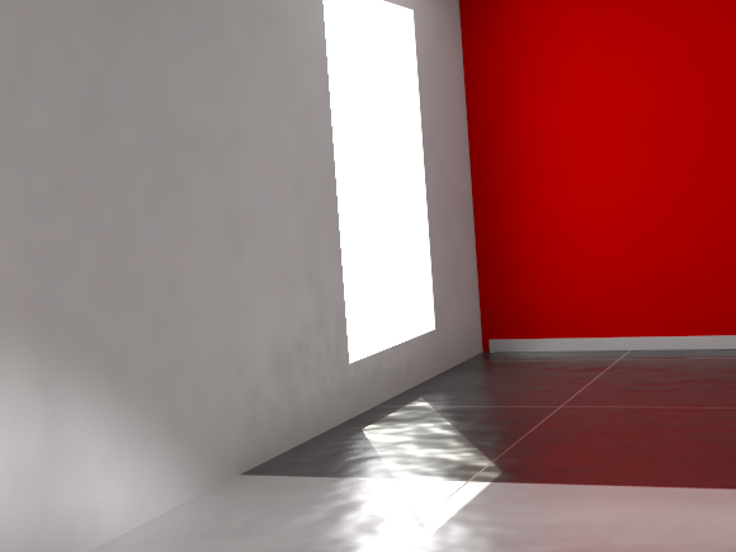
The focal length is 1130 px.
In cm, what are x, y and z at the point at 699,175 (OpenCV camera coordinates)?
(226, -68, 749)

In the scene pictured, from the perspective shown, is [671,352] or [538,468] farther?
[671,352]

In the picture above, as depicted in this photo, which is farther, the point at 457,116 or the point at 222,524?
the point at 457,116

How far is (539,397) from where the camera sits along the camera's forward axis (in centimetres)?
639

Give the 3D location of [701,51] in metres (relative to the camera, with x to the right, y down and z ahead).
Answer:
(2.25, -1.52, 7.40)

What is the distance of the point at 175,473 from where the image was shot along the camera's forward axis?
4.77m

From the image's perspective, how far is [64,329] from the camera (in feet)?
13.7

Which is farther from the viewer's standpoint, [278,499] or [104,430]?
[278,499]

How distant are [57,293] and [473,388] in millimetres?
3264

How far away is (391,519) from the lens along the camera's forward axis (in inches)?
170

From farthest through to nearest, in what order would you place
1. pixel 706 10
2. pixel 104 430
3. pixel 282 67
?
pixel 706 10
pixel 282 67
pixel 104 430

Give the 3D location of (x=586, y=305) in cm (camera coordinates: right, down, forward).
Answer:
(156, 21, 792)

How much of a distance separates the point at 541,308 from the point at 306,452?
3.02 meters

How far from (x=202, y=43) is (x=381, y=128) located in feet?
8.41

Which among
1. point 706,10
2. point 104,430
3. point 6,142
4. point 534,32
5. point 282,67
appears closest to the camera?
point 6,142

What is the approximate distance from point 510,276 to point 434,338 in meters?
1.01

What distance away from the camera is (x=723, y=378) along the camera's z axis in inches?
255

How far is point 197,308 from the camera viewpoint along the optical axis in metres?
4.95

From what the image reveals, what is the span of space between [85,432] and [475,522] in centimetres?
147

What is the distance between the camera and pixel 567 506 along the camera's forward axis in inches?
168

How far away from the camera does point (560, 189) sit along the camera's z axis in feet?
26.0

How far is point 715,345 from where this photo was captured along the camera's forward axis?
7.54 m

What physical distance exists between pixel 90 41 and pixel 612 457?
278cm
